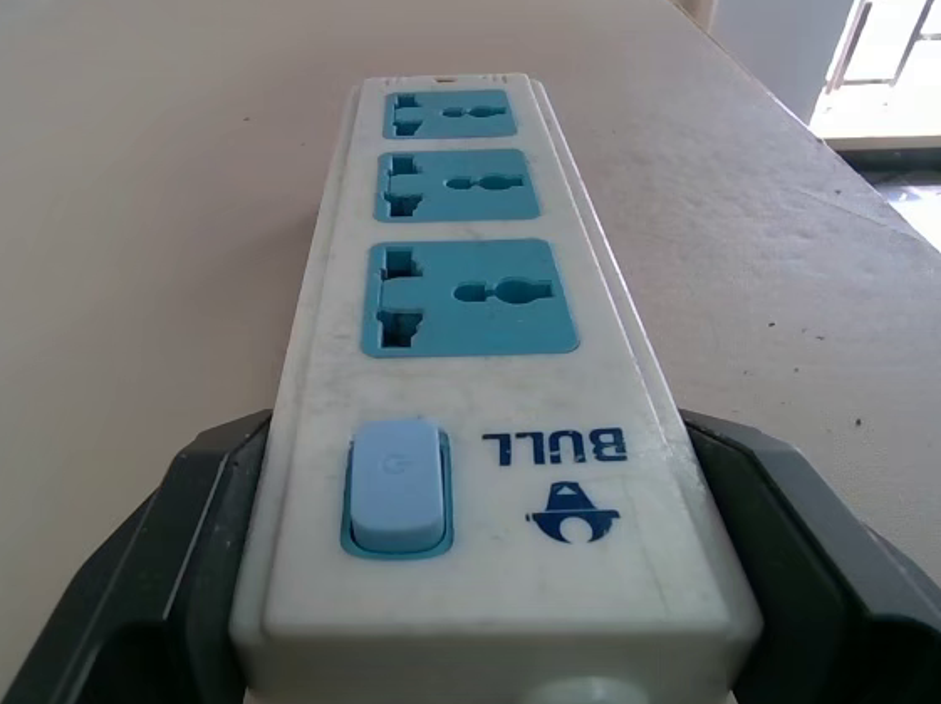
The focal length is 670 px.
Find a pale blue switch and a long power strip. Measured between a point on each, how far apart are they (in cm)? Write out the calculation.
Pale blue switch: pixel (395, 473), depth ≈ 7.5 cm
Long power strip: pixel (492, 560), depth ≈ 7.1 cm
Difference across the image ≈ 1.4 cm
Depth difference = 7.5 - 7.1 = 0.4 cm
Total distance = √(difference across the image² + depth difference²) = √(1.4² + 0.4²) = 1.5 cm
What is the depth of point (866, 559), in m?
0.061
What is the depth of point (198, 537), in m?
0.067
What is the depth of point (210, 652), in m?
0.064
